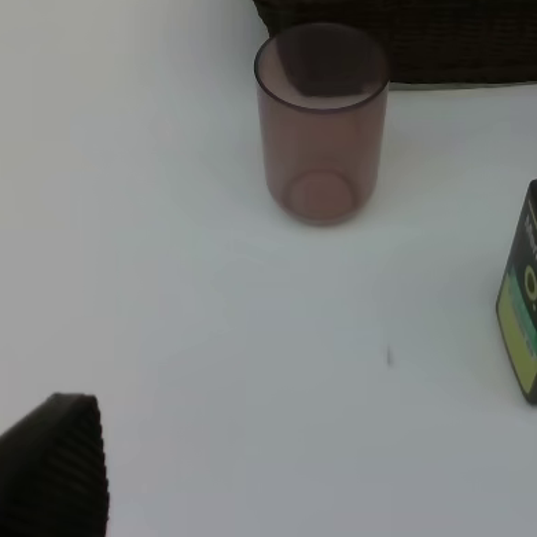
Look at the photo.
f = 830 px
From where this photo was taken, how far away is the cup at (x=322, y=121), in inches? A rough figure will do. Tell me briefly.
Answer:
From the lens, the cup at (x=322, y=121) is about 16 in away.
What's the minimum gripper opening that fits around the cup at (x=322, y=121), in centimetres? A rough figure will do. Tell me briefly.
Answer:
The cup at (x=322, y=121) is roughly 6 cm across.
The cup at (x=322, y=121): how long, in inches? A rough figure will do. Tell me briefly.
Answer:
The object referred to as the cup at (x=322, y=121) is roughly 4 in long.
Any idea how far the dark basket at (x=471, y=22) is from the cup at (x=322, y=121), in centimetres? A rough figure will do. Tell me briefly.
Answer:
The distance from the dark basket at (x=471, y=22) to the cup at (x=322, y=121) is 14 cm.
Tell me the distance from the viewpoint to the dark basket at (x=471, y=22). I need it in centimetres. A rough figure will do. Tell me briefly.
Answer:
The camera sees the dark basket at (x=471, y=22) at a depth of 50 cm.
